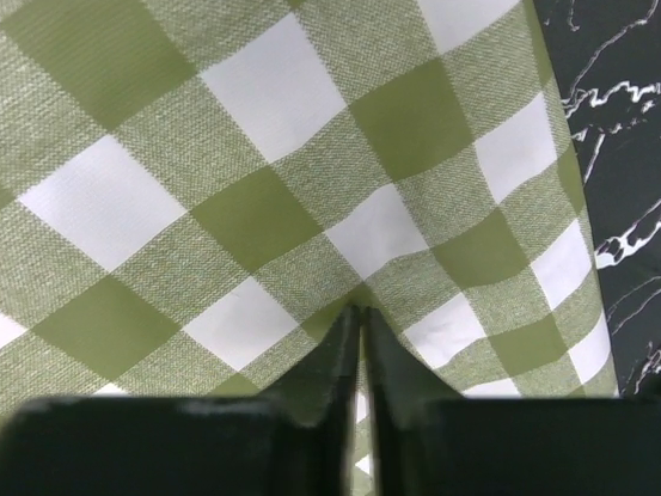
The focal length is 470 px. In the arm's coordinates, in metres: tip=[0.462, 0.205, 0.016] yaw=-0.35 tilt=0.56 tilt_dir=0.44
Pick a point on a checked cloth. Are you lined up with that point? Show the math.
Checked cloth: pixel (231, 152)
Going straight down, the gripper lands at: (359, 317)
Gap right in the image ≈ -0.033 m
Gap up in the image ≈ 0.058 m
Image right, in the arm's axes = (cos(yaw), sin(yaw)) = (cos(-0.35), sin(-0.35)) = (0.939, -0.343)
Image up, in the arm's axes = (-sin(yaw), cos(yaw)) = (0.343, 0.939)
Move = gap right · image right + gap up · image up = -0.033 · (0.939, -0.343) + 0.058 · (0.343, 0.939) = (-0.011, 0.066) m
New position = tip + move = (0.462, 0.205) + (-0.011, 0.066) = (0.451, 0.271) m
Distance to move = √((-0.011)² + 0.066²) = 0.067 m
Lined up (within 0.02 m)? 0.067 ≥ 0.02, so no
